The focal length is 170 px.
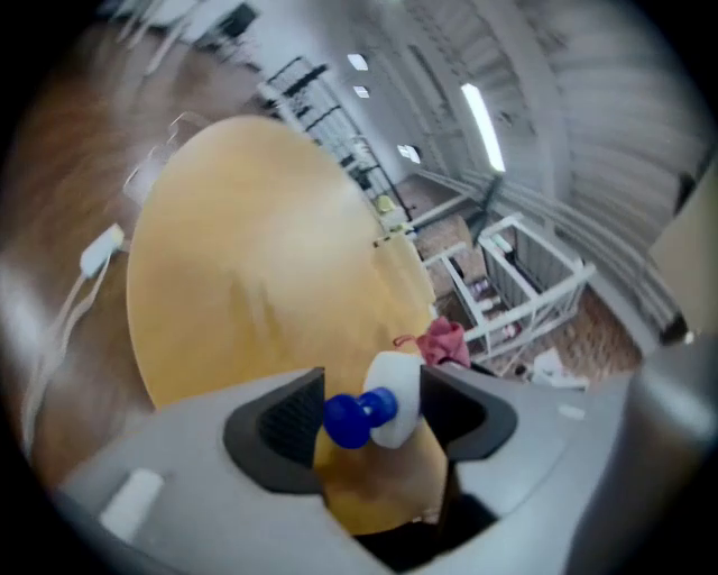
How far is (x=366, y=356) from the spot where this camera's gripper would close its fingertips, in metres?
0.112

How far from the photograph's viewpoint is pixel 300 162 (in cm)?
28.7

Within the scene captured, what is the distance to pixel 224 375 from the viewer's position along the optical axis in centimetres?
7.9

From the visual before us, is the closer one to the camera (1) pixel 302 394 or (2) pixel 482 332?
(1) pixel 302 394

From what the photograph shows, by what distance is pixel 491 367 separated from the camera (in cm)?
120.8

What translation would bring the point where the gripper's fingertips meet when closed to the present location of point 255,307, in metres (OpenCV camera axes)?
(-0.095, -0.036, 0.009)

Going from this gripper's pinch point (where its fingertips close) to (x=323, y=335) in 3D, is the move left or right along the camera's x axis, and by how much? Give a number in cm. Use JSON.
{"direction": "left", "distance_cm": 5.2}

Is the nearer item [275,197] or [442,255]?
[275,197]

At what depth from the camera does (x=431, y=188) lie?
4.125m

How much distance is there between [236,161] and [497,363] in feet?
6.165

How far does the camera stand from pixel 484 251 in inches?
59.20

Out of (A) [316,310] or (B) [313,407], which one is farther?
(A) [316,310]

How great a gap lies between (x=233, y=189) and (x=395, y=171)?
6.033 meters

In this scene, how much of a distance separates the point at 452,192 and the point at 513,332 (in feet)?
11.695

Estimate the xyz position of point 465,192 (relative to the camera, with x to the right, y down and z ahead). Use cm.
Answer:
(219.0, -205.4, 316.6)

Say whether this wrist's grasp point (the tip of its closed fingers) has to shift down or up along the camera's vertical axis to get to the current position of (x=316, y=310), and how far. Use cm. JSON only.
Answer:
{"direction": "up", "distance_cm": 2.6}

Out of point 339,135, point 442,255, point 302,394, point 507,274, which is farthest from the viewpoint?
point 339,135

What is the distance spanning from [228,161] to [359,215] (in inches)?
15.85

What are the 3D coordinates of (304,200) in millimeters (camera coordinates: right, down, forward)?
(-99, -136, 247)

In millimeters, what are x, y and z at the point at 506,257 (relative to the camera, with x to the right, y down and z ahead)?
(1273, -249, 1267)

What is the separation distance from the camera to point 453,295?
1.942 metres

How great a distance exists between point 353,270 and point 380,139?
227.70 inches

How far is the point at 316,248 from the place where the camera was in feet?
0.744

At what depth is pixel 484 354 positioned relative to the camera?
130.4cm

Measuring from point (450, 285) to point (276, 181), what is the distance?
224.2 centimetres

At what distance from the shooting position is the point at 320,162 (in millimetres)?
398

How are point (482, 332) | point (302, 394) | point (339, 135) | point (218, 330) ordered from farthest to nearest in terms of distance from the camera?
point (339, 135) → point (482, 332) → point (218, 330) → point (302, 394)
